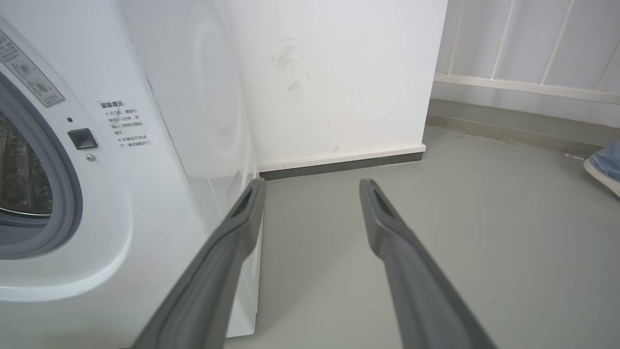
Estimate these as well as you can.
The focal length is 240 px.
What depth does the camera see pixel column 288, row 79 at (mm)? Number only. 811
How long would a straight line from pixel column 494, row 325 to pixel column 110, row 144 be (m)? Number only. 0.745
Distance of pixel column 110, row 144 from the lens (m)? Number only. 0.241
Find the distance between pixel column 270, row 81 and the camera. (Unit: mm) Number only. 808
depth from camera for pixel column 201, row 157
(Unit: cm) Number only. 32.8
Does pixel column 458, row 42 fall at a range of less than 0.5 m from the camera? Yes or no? No
